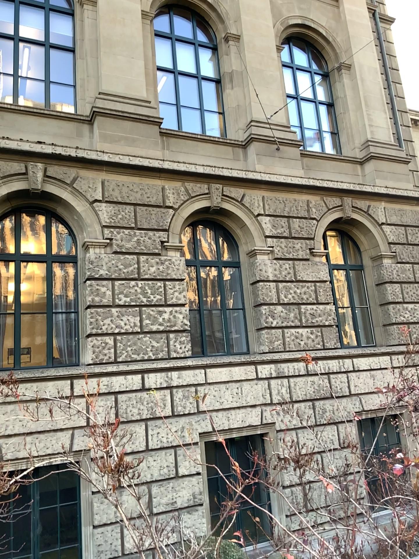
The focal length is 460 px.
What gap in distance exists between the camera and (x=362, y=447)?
261 centimetres

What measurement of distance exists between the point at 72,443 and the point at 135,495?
1.13 feet

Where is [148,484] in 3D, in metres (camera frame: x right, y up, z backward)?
(-0.26, -0.90, -1.98)

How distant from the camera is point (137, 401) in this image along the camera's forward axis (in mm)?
2027

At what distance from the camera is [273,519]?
6.15 ft

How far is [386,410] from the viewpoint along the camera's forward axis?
9.41ft

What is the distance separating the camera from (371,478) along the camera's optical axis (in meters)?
2.40

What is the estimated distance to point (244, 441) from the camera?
295 centimetres

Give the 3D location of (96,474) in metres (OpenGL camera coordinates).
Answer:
(-0.40, -0.72, -1.65)

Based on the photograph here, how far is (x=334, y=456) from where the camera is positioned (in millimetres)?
2553

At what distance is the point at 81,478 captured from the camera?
6.23 feet

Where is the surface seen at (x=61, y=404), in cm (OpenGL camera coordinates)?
(-62, -55, -194)

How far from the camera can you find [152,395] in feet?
6.84

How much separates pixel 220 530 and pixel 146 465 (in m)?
0.41
